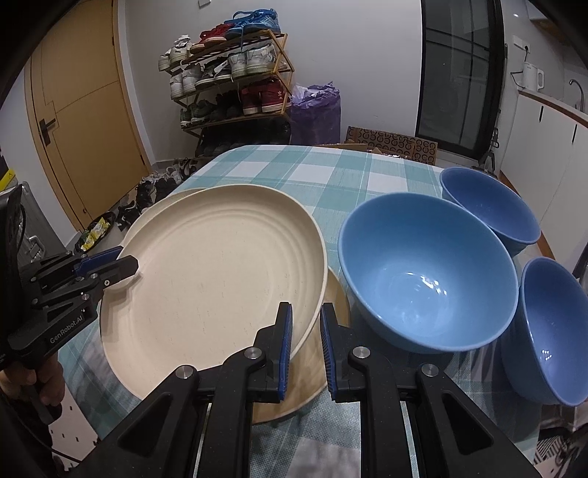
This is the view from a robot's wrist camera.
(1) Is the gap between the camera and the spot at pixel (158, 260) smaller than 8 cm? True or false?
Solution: false
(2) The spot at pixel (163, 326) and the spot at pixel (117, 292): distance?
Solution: approx. 6.4 cm
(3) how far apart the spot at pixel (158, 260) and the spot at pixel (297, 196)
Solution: approx. 25.4 cm
